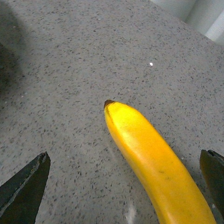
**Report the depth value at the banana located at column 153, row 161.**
Looks like 0.141 meters.

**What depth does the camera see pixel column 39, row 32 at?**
About 0.233 meters from the camera.

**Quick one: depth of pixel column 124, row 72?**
Maybe 0.223 meters.

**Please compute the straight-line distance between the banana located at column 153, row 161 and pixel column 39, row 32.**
They're about 0.207 meters apart.

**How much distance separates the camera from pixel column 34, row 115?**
Maybe 0.182 meters.

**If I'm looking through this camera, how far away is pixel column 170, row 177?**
Estimated at 0.136 meters.

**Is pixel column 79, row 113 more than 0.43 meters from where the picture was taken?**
no

